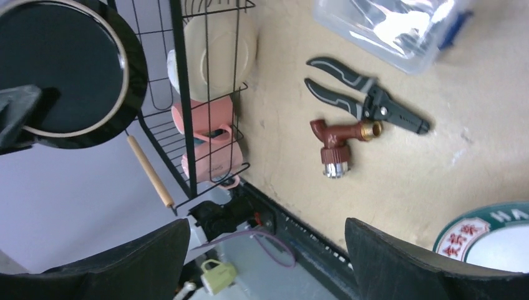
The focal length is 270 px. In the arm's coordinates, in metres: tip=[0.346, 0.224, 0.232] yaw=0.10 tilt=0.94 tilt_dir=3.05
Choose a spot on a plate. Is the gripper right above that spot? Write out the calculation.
Plate: at (481, 240)
Where the gripper would land: (448, 115)
Offset right in the image ≈ 0.074 m
Offset up in the image ≈ -0.087 m
Image right, in the arm's axes = (cos(yaw), sin(yaw)) = (cos(0.10), sin(0.10)) = (0.995, 0.100)
Image up, in the arm's axes = (-sin(yaw), cos(yaw)) = (-0.100, 0.995)
Move = offset right × image right + offset up × image up = 0.074 × (0.995, 0.100) + (-0.087) × (-0.100, 0.995) = (0.082, -0.079) m
Goal = tip + move = (0.346, 0.224) + (0.082, -0.079) = (0.428, 0.145) m
Length of the move = √(0.082² + (-0.079)²) = 0.114 m
Lined up (within 0.02 m)? 0.114 ≥ 0.02, so no
